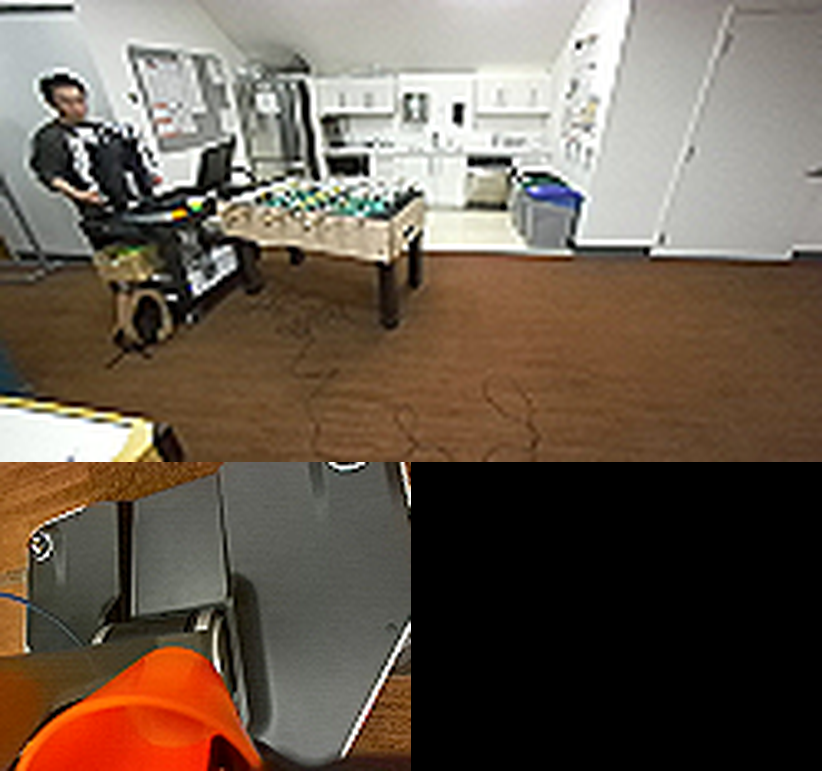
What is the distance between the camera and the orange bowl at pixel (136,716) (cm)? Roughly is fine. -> 17
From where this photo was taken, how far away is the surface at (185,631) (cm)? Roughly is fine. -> 34
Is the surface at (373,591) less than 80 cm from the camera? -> Yes.
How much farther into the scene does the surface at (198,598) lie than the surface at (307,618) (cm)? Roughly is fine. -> 9
